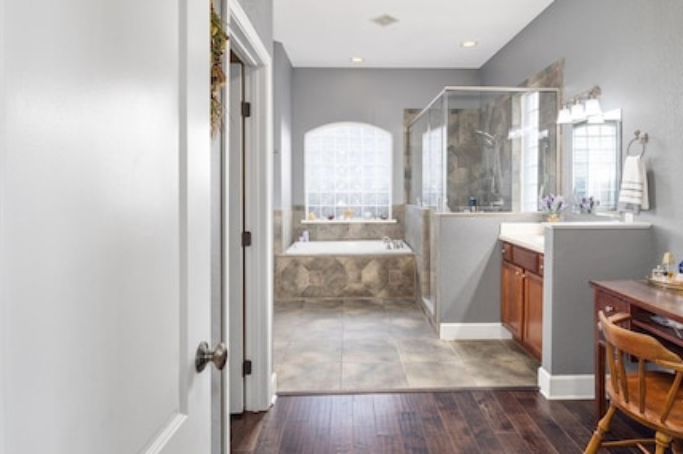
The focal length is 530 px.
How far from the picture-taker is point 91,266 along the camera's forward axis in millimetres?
701

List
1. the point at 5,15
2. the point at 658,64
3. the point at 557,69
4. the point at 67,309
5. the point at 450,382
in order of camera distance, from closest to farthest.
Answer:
the point at 5,15 → the point at 67,309 → the point at 658,64 → the point at 450,382 → the point at 557,69

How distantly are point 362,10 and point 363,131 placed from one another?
249cm

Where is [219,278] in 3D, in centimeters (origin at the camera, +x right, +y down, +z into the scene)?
(-45, 19, 203)

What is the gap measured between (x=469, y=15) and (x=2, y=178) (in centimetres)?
467

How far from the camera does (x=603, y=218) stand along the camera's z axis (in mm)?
3492

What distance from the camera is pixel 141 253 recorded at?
839 mm

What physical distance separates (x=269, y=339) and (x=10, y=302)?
250 centimetres

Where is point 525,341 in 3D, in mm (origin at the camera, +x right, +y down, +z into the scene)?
(1268, 781, 3690)

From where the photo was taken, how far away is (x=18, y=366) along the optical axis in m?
0.57

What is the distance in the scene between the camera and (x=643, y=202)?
9.80 feet

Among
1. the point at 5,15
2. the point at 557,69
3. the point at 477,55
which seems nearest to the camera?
the point at 5,15

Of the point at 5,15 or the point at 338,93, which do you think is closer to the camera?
the point at 5,15

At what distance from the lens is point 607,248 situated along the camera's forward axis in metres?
3.04

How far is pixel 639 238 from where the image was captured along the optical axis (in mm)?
2997

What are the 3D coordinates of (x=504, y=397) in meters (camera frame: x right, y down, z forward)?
(0.95, 0.98, 3.13)

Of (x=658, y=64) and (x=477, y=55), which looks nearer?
(x=658, y=64)

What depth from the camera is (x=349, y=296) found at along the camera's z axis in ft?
18.7

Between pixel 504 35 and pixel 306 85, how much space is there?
102 inches

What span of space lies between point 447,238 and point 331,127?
312 centimetres

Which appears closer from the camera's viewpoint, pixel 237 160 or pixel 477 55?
pixel 237 160

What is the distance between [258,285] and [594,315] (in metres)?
1.87

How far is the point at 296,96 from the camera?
6.73 metres
